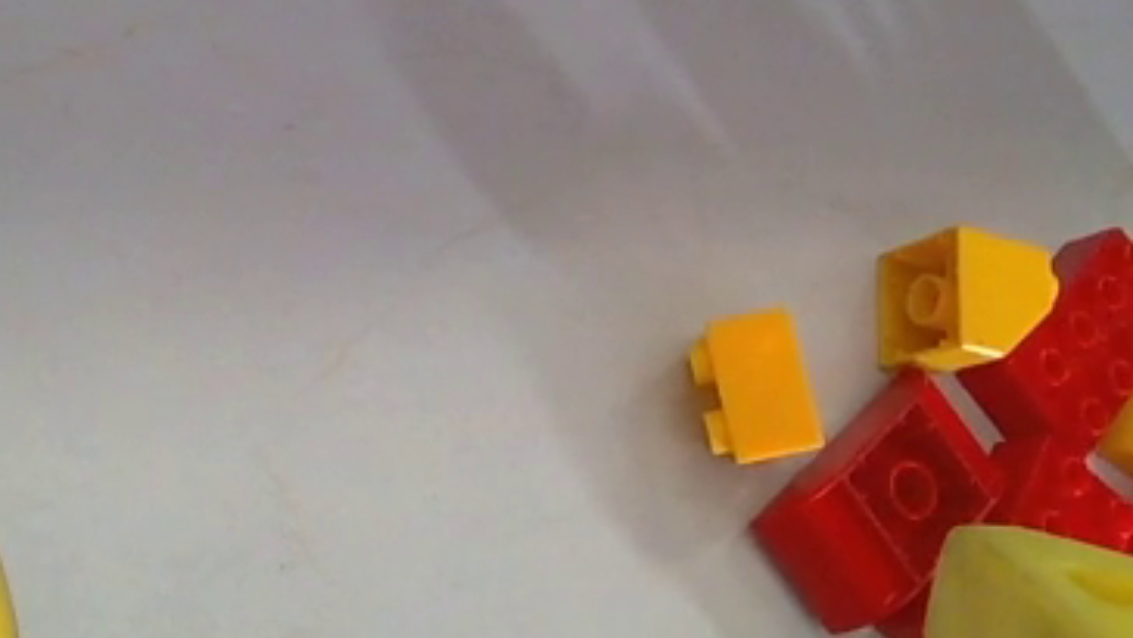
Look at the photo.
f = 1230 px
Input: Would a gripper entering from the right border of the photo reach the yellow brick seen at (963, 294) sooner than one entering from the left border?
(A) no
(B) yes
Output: B
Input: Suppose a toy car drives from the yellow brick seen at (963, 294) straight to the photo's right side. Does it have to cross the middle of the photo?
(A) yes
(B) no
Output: B
